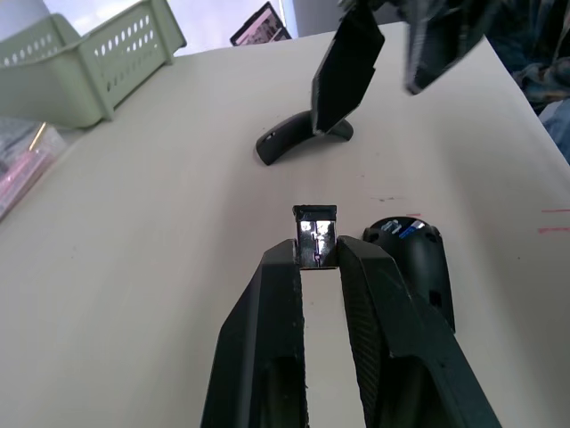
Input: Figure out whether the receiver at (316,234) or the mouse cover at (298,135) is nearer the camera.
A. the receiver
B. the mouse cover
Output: A.
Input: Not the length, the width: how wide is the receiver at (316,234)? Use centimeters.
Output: 1.1 centimeters.
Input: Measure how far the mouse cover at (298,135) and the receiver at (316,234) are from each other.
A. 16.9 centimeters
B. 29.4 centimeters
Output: B.
